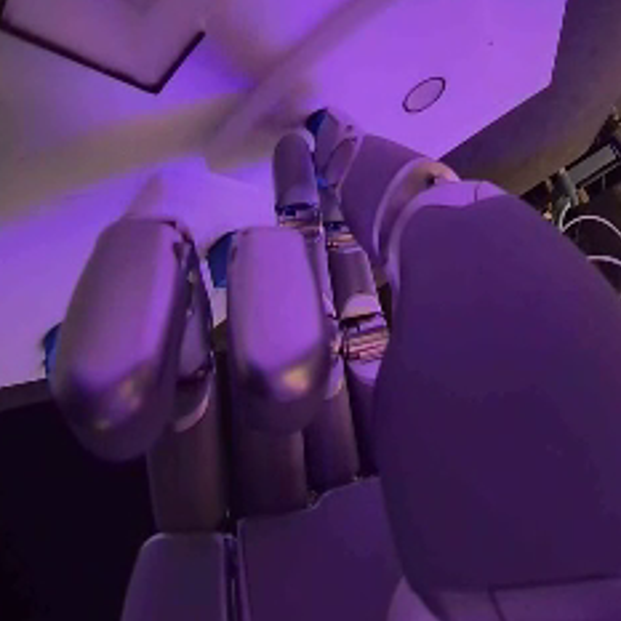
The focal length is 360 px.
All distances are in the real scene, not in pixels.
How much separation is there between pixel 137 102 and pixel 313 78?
5.8 centimetres

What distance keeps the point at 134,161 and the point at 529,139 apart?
33.2 centimetres

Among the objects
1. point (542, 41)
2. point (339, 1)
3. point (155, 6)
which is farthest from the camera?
point (542, 41)

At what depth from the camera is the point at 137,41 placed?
0.207 ft

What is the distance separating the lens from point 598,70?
197 millimetres

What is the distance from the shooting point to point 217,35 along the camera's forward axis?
89mm

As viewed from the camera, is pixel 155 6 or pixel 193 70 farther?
pixel 193 70

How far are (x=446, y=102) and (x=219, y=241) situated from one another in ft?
0.435

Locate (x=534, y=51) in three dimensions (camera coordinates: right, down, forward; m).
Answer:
(0.117, -0.115, 0.148)

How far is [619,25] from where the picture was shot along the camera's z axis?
0.144m

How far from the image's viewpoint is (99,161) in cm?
11.2

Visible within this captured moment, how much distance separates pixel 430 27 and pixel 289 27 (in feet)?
0.180

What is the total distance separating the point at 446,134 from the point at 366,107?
8.6 cm

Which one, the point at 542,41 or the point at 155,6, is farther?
the point at 542,41

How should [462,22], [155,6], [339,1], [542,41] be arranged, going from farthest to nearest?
[542,41] → [462,22] → [339,1] → [155,6]

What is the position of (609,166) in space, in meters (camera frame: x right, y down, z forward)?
(1.062, -0.413, 0.938)

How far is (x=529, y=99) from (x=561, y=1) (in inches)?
3.87

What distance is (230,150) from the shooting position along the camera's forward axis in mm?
135

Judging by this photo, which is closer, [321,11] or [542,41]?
[321,11]

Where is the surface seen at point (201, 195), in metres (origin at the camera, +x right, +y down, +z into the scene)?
(-0.049, -0.038, 0.154)

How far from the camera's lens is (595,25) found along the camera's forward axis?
0.140m

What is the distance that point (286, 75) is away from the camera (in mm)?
110

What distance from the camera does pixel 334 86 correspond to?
0.397 feet
